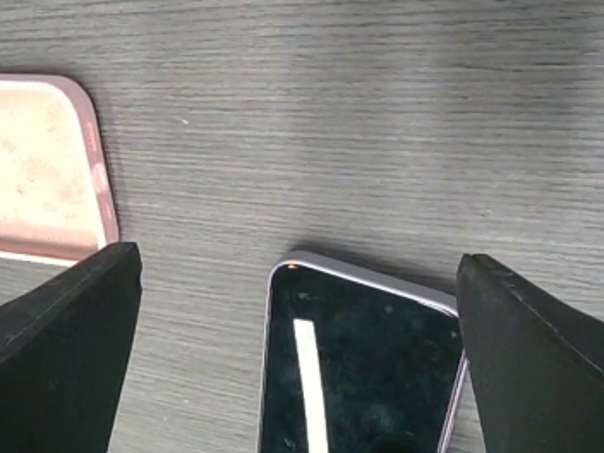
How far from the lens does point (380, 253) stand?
0.224 m

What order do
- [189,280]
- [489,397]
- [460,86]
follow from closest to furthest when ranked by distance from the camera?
[489,397] → [460,86] → [189,280]

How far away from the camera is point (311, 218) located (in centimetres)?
22.8

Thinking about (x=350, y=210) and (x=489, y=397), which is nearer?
(x=489, y=397)

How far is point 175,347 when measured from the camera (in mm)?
280

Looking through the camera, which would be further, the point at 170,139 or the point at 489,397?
the point at 170,139

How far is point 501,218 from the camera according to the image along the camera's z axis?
202 mm

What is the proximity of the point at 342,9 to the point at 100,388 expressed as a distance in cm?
12.5

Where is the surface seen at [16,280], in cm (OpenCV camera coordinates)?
(-12.7, 2.4, 30.2)

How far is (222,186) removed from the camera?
0.236 meters

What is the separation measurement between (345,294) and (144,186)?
86mm

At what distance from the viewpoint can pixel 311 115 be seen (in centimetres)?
21.1

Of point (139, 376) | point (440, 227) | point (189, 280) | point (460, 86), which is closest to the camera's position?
point (460, 86)

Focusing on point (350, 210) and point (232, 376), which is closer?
point (350, 210)

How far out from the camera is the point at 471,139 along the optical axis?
7.69 inches

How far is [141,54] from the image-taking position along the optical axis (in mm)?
225

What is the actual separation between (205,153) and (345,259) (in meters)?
0.061

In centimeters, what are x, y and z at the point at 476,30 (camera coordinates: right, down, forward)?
(4.8, -5.4, 18.1)

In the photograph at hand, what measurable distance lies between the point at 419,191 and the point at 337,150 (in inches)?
1.14

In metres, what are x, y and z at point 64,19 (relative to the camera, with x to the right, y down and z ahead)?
(-0.083, -0.072, 0.231)

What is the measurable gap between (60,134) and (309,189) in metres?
0.102

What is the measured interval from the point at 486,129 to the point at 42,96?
163 millimetres

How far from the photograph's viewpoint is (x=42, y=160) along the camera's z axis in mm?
264
